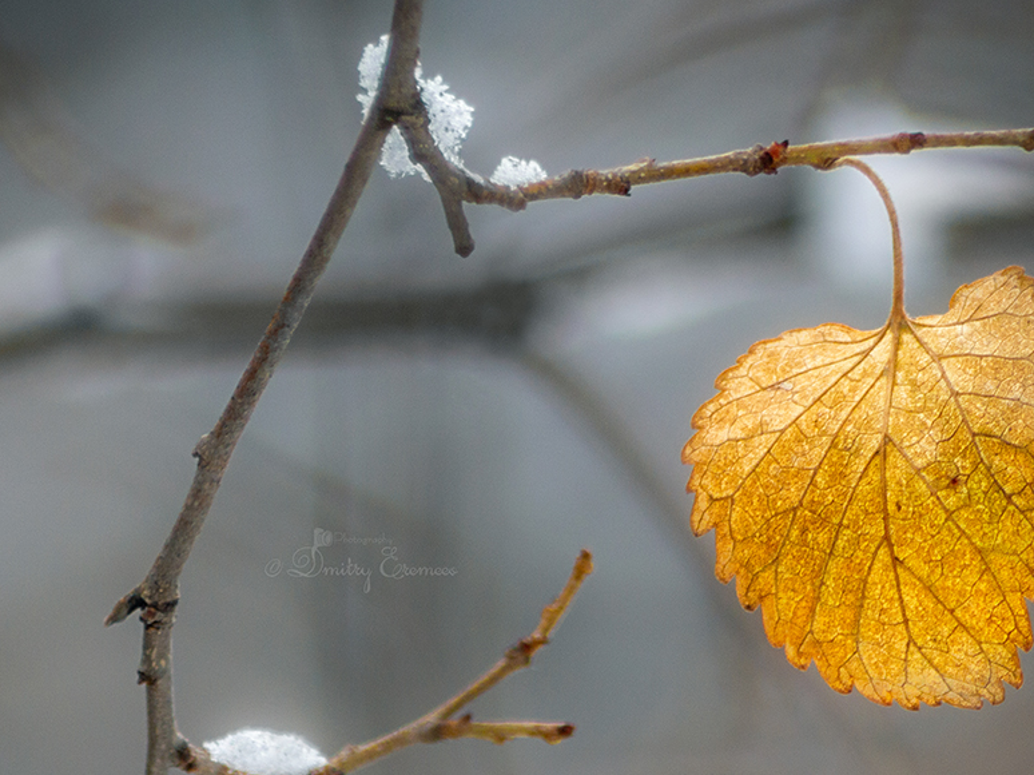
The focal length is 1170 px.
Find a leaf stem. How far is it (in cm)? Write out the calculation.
Position in the image: (893, 231)
Endpoints: (865, 163), (907, 317)
Span in the image = √((907 − 865)² + (317 − 163)²) = 160 px
Real span ≈ 1.7 cm
Distance = focal length × real span ÷ span in the image = 1170 × 1.7 ÷ 160 = 12.4 cm
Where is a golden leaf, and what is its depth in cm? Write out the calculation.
Position in the image: (891, 493)
Endpoints: (843, 690), (959, 289)
Span in the image = √((959 − 843)² + (690 − 289)²) = 417 px
Real span ≈ 4.4 cm
Distance = focal length × real span ÷ span in the image = 1170 × 4.4 ÷ 417 = 12.3 cm
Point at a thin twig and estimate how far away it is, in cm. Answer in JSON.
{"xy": [743, 167], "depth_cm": 10.8}
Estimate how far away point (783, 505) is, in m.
0.12
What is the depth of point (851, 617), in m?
0.12
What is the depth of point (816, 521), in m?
0.12
